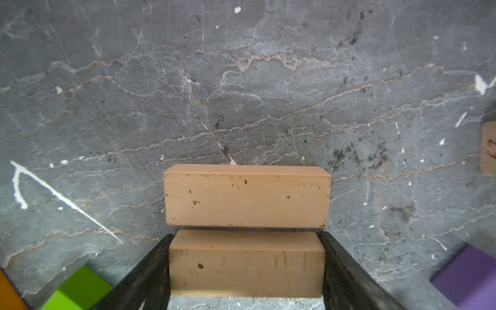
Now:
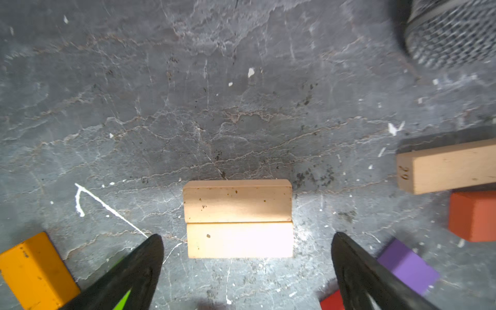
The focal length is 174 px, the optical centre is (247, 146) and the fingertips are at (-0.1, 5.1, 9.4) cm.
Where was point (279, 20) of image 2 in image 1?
out of view
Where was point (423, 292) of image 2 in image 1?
out of view
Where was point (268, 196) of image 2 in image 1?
[294, 190]
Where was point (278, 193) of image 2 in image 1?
[309, 186]
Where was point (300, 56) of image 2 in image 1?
out of view
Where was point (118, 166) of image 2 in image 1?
[71, 136]
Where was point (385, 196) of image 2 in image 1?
[460, 185]
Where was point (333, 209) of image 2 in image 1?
[383, 202]
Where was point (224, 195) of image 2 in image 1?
[227, 186]
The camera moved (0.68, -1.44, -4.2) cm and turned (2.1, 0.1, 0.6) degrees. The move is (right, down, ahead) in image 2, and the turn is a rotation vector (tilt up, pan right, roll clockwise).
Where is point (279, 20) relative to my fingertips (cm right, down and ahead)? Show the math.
In image 1: out of view, so can't triangulate
Estimated depth ~ 12.0 cm
Right of the camera ~ 2.2 cm
Down from the camera ~ -8.2 cm
From the fingertips = (right, down, depth) - fingertips = (2.2, -8.2, 12.0) - (-0.1, 5.1, 9.4) = (2.3, -13.3, 2.6) cm
Between the fingers? no
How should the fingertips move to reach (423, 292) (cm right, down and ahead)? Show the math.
In image 1: out of view, so can't triangulate
Estimated depth ~ 12.6 cm
Right of the camera ~ 12.8 cm
Down from the camera ~ 9.9 cm
From the fingertips = (right, down, depth) - fingertips = (12.8, 9.9, 12.6) - (-0.1, 5.1, 9.4) = (12.9, 4.8, 3.2) cm
Between the fingers? no
